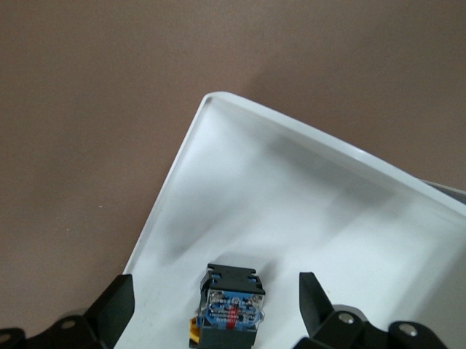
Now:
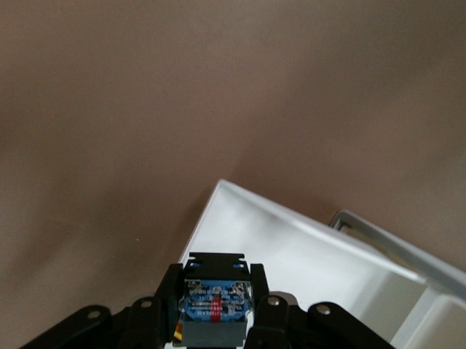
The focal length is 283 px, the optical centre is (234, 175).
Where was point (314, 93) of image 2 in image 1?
[343, 13]
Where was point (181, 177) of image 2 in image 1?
[162, 123]
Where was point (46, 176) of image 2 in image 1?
out of view
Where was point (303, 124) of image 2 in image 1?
[326, 56]
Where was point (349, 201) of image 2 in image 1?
hidden
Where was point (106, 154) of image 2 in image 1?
[58, 87]
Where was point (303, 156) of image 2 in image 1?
[325, 101]
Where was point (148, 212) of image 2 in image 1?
[117, 171]
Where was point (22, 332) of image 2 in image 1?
out of view
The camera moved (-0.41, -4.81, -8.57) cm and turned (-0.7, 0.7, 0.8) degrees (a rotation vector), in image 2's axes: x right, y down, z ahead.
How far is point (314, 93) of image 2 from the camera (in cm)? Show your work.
In image 1: (343, 13)
Lens distortion: small
Corrected for the turn = (343, 13) rotated by (0.7, -0.7, -0.8) degrees = (338, 8)
Disparity in y = 8 - 93 = -85 px
Pixels from centre = 8 - 175 = -167 px
Depth = (focal length * move down - pixels from centre * move ahead) / disparity = (283 * (-4.81) - (-167) * (-8.57)) / (-85) = (-1361.23 - 1431.19) / (-85) = -2792.42 / (-85) = 32.9 cm
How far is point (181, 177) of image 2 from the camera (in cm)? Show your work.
In image 1: (162, 123)
Lens distortion: small
Corrected for the turn = (162, 123) rotated by (0.7, -0.7, -0.8) degrees = (157, 120)
Disparity in y = 120 - 177 = -57 px
Pixels from centre = 120 - 175 = -55 px
Depth = (focal length * move down - pixels from centre * move ahead) / disparity = (283 * (-4.81) - (-55) * (-8.57)) / (-57) = (-1361.23 - 471.35) / (-57) = -1832.58 / (-57) = 32.2 cm
